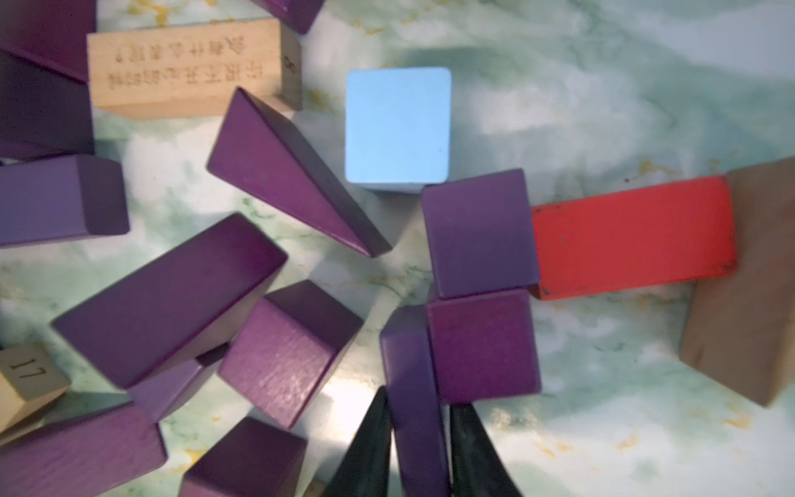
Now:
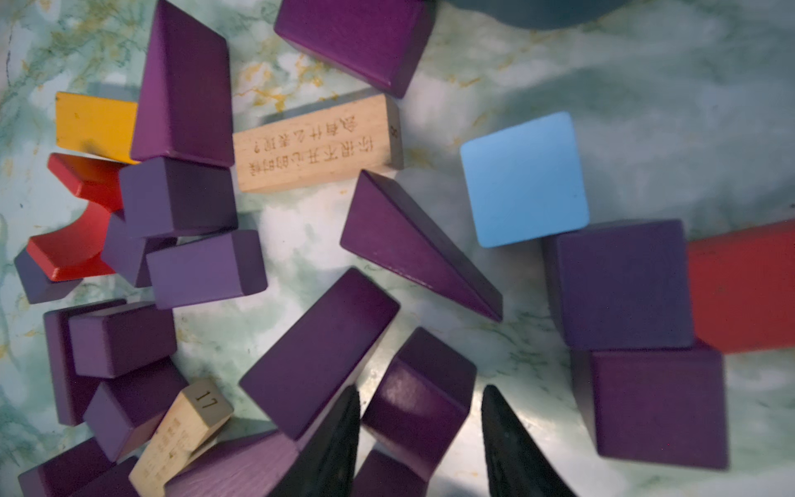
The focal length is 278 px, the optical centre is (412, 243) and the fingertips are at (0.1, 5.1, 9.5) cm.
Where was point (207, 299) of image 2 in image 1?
[36, 238]
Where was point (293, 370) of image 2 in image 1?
[136, 312]
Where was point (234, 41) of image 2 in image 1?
out of view
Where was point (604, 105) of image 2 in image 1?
[493, 74]
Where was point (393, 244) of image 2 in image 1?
[267, 170]
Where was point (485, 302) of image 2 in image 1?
[359, 237]
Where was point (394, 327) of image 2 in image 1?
[278, 279]
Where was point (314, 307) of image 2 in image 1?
[178, 248]
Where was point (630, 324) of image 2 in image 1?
[486, 264]
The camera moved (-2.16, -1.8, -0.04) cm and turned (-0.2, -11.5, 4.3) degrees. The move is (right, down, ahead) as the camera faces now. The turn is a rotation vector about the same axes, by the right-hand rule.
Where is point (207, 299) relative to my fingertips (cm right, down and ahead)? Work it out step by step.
Match in image 1: (36, 238)
Lens distortion: small
Without the rotation = (36, 238) rotated by (0.2, 11.5, -4.3) degrees = (162, 259)
Parallax in x = 162 - 207 = -45 px
Pixels from centre = 162 - 412 = -250 px
Depth = (focal length × move right - pixels from centre × move ahead) / parallax = (278 × (-2.16) - (-250) × (-0.04)) / (-45) = (-600.48 - 10) / (-45) = -610.48 / (-45) = 13.6 cm
Right of the camera ≈ -10.1 cm
Down from the camera ≈ 2.6 cm
From the fingertips = (right, down, depth) - fingertips = (-10.1, 2.6, 13.6) - (0.1, 5.1, 9.5) = (-10.2, -2.5, 4.1) cm
Would the fingertips close on that exact spot? no
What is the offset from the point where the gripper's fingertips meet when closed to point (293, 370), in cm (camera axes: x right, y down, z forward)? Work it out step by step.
Match in image 1: (136, 312)
Lens distortion: small
Without the rotation = (136, 312) rotated by (0.2, 11.5, -4.3) degrees = (234, 316)
Parallax in x = 234 - 293 = -59 px
Pixels from centre = 234 - 412 = -178 px
Depth = (focal length × move right - pixels from centre × move ahead) / parallax = (278 × (-2.16) - (-178) × (-0.04)) / (-59) = (-600.48 - 7.12) / (-59) = -607.6 / (-59) = 10.3 cm
Right of the camera ≈ -4.4 cm
Down from the camera ≈ 4.4 cm
From the fingertips = (right, down, depth) - fingertips = (-4.4, 4.4, 10.3) - (0.1, 5.1, 9.5) = (-4.5, -0.7, 0.8) cm
Would the fingertips close on that exact spot? maybe
